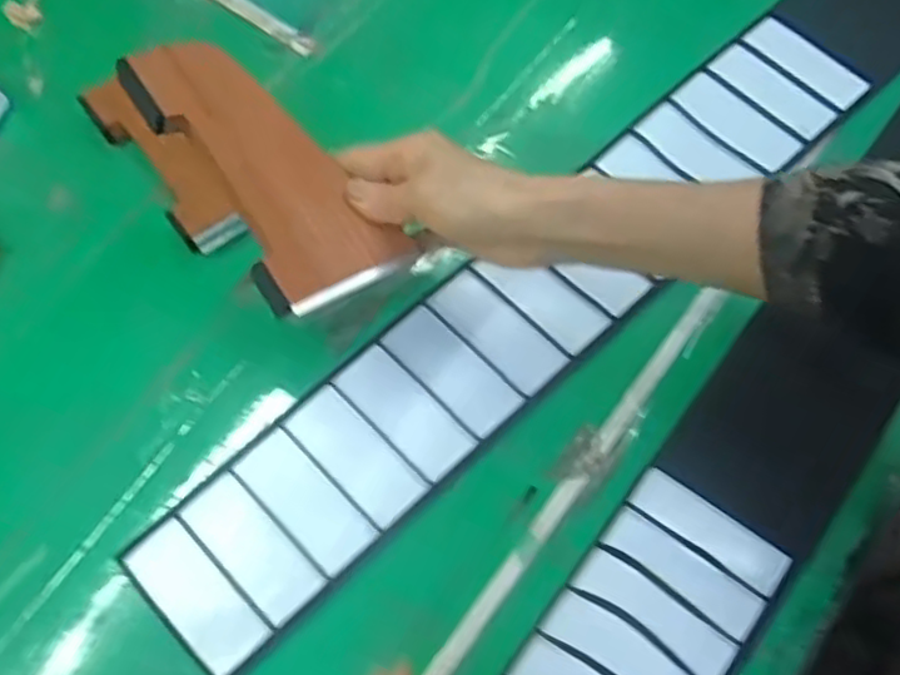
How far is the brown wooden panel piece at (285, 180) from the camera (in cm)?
39.6
